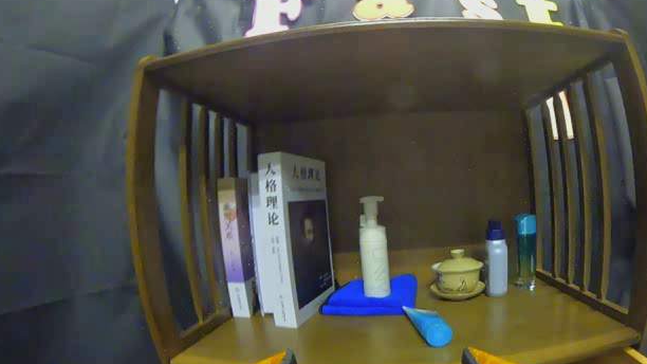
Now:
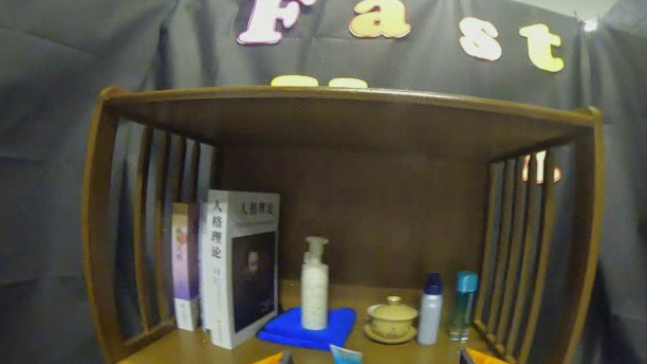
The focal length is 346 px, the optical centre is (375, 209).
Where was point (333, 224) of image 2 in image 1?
[381, 189]
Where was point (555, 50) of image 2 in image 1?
[553, 15]
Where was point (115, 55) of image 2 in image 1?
[123, 64]
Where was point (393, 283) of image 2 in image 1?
[449, 241]
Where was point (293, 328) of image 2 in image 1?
[358, 297]
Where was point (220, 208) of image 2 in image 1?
[273, 171]
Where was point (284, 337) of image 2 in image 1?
[350, 307]
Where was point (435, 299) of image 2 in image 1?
[499, 245]
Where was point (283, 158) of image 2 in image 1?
[320, 129]
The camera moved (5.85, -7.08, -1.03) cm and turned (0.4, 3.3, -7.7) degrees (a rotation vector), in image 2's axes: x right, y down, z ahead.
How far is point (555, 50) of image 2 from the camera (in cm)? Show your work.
Same point in image 1: (553, 15)
Lens distortion: too large to triangulate
Depth by eye ≈ 110.2 cm
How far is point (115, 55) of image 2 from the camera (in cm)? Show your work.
Same point in image 1: (123, 64)
Lens distortion: too large to triangulate
Depth by eye ≈ 77.7 cm
